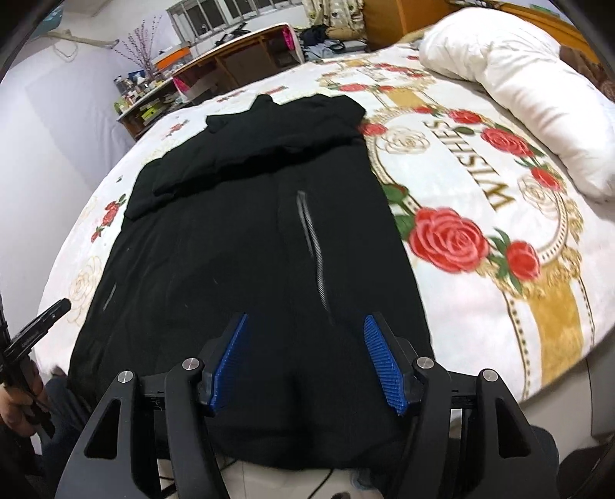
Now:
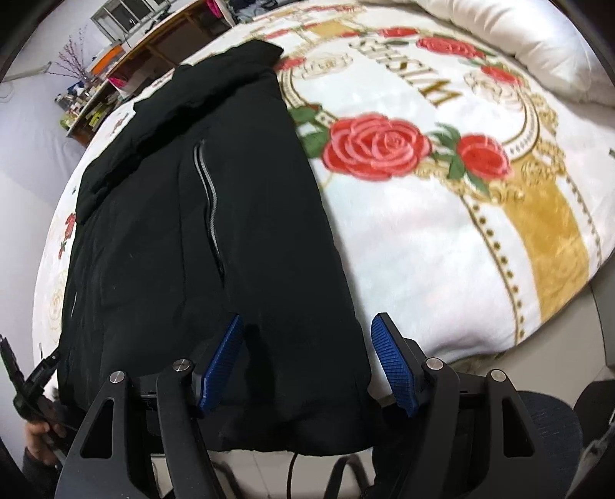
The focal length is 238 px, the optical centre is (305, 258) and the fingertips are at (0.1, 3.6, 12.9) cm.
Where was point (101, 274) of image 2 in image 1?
[169, 287]
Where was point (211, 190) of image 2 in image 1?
[315, 249]
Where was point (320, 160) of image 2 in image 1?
[407, 243]
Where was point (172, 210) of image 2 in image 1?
[272, 255]
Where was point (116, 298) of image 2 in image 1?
[186, 316]
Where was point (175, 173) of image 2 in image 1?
[273, 216]
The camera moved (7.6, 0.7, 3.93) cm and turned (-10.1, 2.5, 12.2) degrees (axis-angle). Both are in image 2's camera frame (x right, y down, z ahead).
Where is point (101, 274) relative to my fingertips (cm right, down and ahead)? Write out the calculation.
Match in image 1: (169, 287)
Lens distortion: too large to triangulate
Depth ≈ 21.4 cm
Right of the camera ≈ -25.5 cm
Down from the camera ≈ 2.0 cm
From the fingertips = (right, down, depth) − fingertips = (-25.5, 2.0, 21.4) − (0.1, 3.6, 12.9) = (-25.6, -1.6, 8.5) cm
Would the fingertips close on that exact spot? no
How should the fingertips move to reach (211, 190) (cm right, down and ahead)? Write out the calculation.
Match in image 1: (315, 249)
Lens distortion: too large to triangulate
Depth ≈ 18.2 cm
Right of the camera ≈ -7.9 cm
Down from the camera ≈ -5.7 cm
From the fingertips = (right, down, depth) − fingertips = (-7.9, -5.7, 18.2) − (0.1, 3.6, 12.9) = (-8.0, -9.3, 5.3) cm
Would the fingertips close on that exact spot? no
